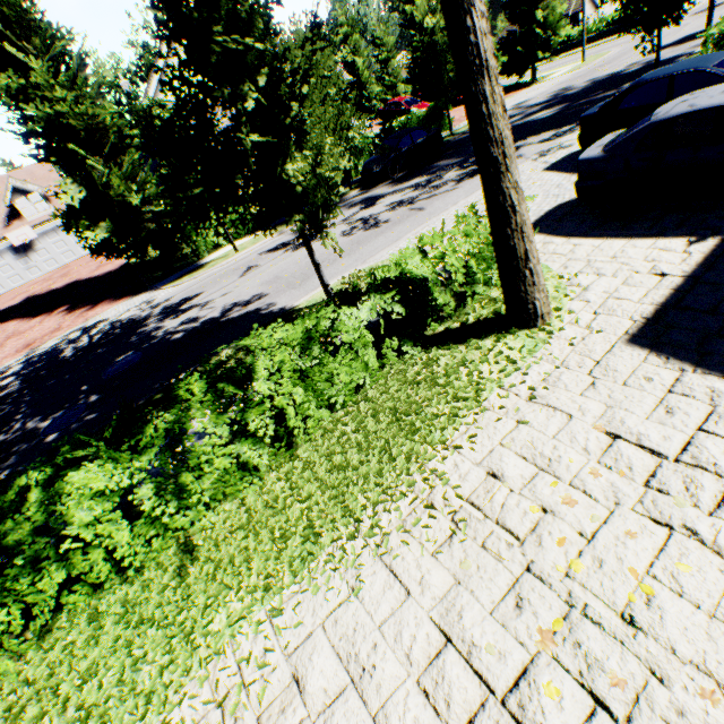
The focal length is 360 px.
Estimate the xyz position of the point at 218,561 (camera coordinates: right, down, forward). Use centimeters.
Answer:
(-161, 225, 407)

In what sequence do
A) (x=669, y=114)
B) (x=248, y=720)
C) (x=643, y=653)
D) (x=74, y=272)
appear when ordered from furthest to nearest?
(x=74, y=272) → (x=669, y=114) → (x=248, y=720) → (x=643, y=653)

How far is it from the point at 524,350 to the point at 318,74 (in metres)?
5.93

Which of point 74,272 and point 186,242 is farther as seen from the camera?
point 74,272

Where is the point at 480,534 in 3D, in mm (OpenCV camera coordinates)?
(1102, 1608, 3375)

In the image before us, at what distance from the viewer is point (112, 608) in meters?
4.09

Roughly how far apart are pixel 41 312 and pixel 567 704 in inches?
1050

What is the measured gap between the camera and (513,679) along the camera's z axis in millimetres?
2537

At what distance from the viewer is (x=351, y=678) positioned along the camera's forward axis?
2861mm

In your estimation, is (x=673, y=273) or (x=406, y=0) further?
(x=406, y=0)

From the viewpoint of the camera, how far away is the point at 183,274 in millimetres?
17375

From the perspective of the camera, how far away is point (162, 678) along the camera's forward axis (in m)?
3.34

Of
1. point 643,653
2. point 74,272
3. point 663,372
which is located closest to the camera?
point 643,653

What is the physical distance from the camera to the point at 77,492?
3.76 metres

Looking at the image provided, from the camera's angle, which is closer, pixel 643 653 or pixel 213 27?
pixel 643 653

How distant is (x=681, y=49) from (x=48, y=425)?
105 feet

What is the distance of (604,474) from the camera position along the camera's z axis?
3410 mm

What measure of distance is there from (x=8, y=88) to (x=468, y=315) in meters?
20.1

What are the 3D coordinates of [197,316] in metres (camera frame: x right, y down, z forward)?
(-5.32, -1.48, 11.70)

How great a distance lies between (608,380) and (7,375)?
1936 cm

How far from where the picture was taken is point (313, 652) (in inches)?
122

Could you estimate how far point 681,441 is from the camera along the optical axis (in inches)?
134

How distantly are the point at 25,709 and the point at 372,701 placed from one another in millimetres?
3599
